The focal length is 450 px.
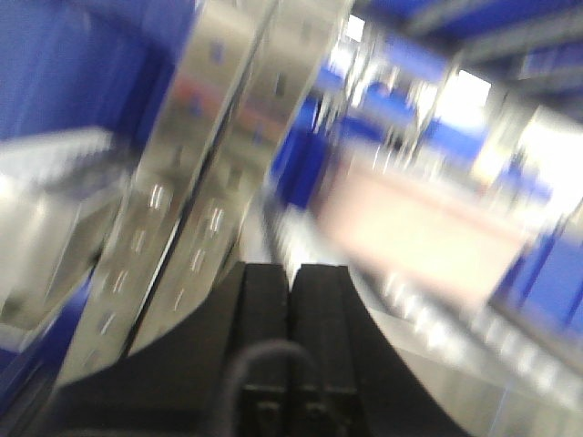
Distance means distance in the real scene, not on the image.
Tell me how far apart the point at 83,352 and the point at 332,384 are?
1.514 ft

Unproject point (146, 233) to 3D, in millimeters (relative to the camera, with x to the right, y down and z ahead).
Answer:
(-126, 34, 423)

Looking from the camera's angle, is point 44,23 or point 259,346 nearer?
point 259,346

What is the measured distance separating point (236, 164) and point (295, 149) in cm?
39.9

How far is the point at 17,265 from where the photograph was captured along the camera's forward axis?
0.959 feet

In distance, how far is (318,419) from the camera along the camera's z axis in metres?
0.068

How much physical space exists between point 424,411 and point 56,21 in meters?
0.420

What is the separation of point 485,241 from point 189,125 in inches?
17.79

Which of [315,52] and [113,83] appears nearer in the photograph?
[315,52]

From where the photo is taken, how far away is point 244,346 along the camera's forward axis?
8.0 cm

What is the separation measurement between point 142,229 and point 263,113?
0.156m

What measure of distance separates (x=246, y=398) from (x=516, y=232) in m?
0.653

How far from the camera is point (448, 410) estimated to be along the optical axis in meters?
0.364

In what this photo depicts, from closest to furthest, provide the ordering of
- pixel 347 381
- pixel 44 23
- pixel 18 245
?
pixel 347 381 → pixel 18 245 → pixel 44 23

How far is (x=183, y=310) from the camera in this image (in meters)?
0.473

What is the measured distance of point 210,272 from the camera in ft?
1.535

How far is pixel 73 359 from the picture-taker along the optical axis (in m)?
0.466

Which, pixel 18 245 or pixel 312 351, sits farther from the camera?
pixel 18 245

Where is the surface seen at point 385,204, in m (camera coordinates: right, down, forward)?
(0.139, 0.009, 0.594)

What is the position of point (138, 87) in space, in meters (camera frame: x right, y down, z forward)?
(-0.200, -0.154, 0.635)

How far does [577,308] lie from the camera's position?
82.4cm

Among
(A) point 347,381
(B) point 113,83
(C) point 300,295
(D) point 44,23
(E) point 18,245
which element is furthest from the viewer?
(B) point 113,83

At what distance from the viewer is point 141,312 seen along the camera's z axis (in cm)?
45.9
